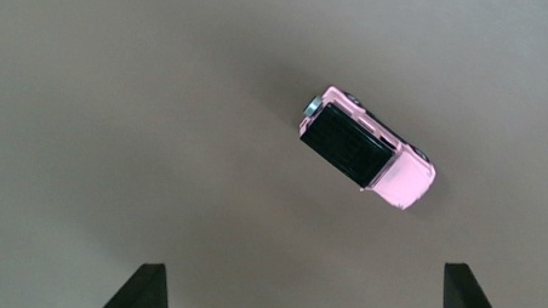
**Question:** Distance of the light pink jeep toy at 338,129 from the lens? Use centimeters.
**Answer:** 38.5 cm

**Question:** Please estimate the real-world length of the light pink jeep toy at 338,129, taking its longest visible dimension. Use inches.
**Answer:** 5.0 in

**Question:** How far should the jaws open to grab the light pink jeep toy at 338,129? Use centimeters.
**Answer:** 5.4 cm

